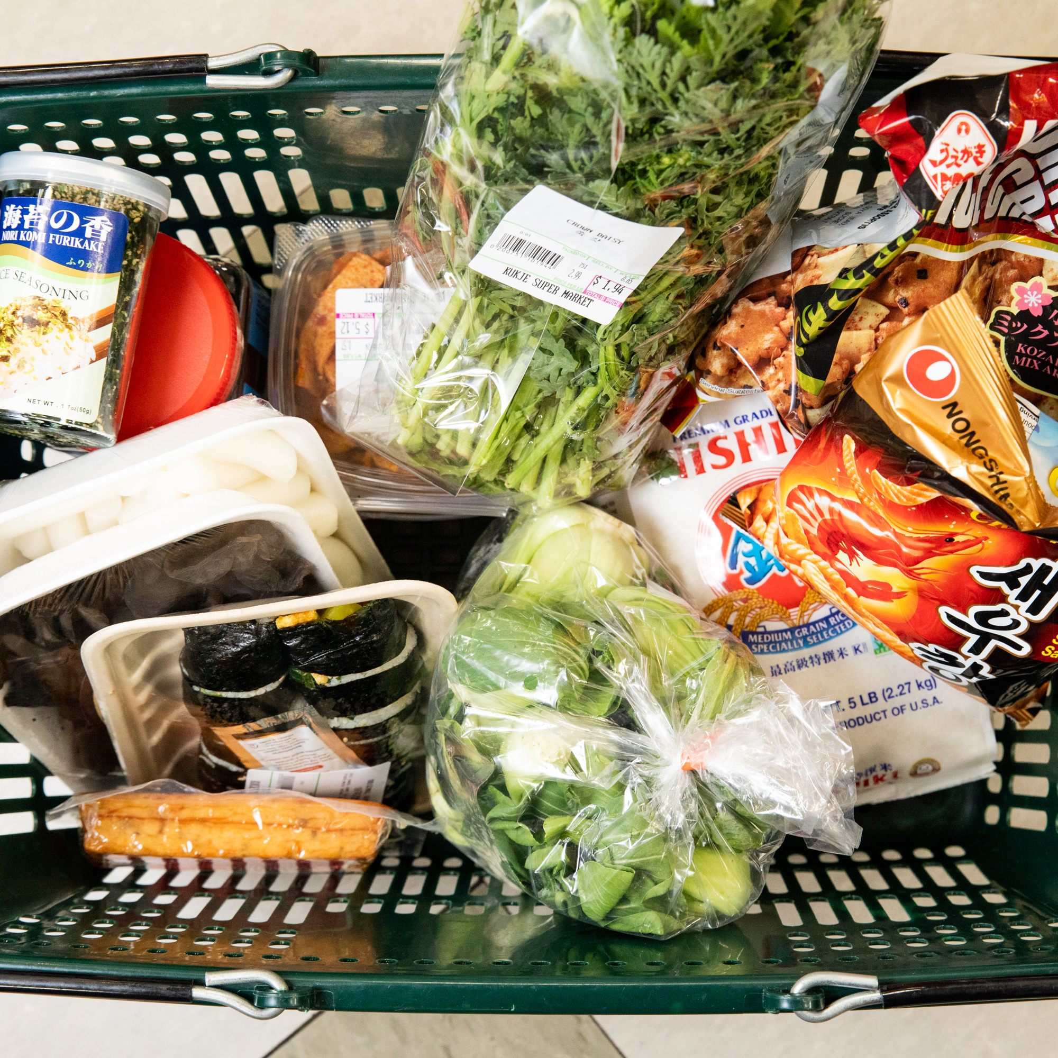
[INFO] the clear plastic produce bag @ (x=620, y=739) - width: 14.2 cm
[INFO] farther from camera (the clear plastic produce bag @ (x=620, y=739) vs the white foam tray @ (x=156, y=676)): the white foam tray
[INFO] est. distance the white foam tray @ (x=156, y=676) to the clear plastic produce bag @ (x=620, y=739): 19.1 cm
